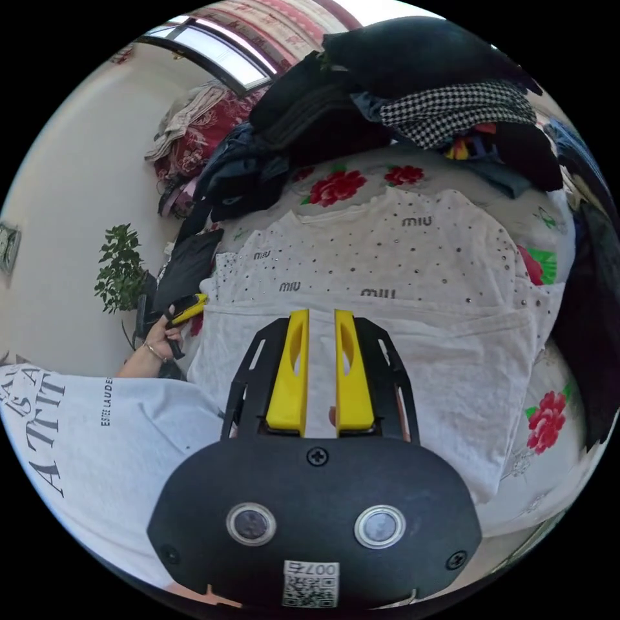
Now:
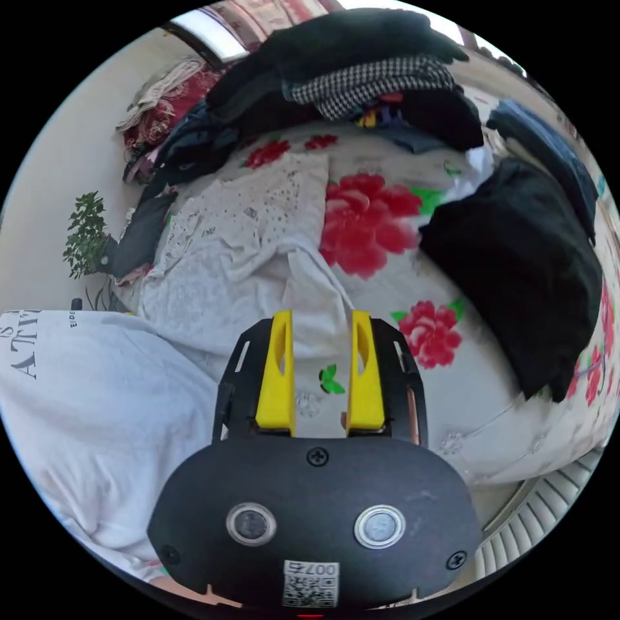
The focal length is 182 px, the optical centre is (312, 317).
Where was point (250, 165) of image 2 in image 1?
[318, 201]
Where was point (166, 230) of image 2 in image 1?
[214, 271]
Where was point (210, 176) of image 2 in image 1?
[262, 213]
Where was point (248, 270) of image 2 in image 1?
hidden
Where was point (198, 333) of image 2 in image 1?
hidden
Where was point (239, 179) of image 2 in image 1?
[307, 219]
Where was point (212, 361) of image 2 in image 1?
hidden
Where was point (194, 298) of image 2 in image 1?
hidden
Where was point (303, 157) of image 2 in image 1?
[391, 196]
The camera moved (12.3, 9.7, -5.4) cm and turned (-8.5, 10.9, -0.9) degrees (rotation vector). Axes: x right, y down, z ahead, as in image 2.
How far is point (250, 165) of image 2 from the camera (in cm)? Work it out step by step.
Match in image 1: (318, 201)
Lens distortion: too large to triangulate
Estimated depth: about 40.0 cm
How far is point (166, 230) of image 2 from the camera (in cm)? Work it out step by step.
Match in image 1: (214, 271)
Lens distortion: too large to triangulate
Estimated depth: about 50.2 cm
